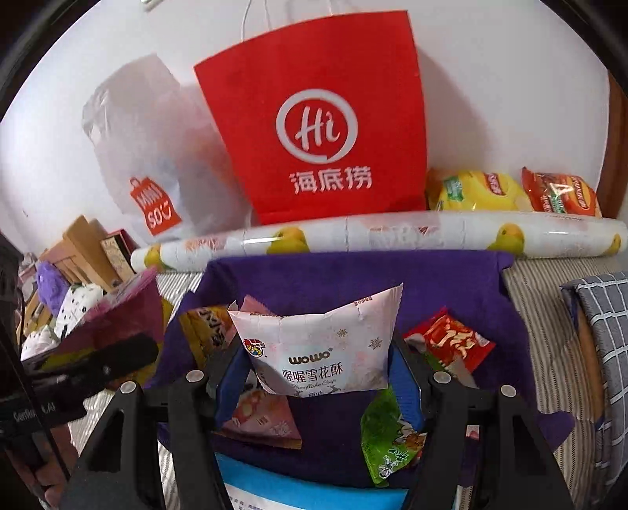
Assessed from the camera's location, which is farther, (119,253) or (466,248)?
(119,253)

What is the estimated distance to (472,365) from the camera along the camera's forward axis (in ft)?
0.488

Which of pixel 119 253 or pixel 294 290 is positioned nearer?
pixel 294 290

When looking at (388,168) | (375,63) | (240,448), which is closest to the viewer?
(240,448)

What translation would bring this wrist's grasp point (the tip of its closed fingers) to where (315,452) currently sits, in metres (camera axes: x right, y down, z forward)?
(-0.004, 0.106, 0.016)

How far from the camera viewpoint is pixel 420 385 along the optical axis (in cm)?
7.0

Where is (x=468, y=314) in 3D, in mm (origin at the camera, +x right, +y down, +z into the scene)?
(139, 44, 190)

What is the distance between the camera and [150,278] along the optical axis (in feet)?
0.356

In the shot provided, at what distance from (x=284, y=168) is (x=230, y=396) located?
0.808 feet

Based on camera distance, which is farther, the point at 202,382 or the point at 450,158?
the point at 450,158

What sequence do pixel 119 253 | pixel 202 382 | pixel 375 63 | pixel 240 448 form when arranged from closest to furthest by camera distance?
pixel 202 382
pixel 240 448
pixel 375 63
pixel 119 253

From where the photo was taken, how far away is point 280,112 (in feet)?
0.685

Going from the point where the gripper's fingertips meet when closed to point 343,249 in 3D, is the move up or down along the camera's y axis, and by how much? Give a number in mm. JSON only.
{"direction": "up", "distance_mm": 54}

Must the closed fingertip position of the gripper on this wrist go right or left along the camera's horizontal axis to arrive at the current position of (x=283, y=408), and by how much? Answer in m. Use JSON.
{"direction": "left", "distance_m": 0.028}

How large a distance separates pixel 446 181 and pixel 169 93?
39.0cm

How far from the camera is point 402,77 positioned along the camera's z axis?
0.162 m

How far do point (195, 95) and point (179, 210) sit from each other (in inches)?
6.71

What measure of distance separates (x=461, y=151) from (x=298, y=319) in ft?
1.210

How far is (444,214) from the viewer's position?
0.225 m

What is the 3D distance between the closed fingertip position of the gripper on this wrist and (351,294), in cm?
12.6

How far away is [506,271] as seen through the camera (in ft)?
0.733

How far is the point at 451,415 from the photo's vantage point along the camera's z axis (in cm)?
5.4

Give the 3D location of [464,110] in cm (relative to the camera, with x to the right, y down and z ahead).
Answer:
(21.3, -22.8, 25.0)

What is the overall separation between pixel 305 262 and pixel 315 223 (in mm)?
44

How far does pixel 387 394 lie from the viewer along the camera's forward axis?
0.122 meters

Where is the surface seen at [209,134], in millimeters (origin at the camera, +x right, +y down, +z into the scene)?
(-153, -184, 276)
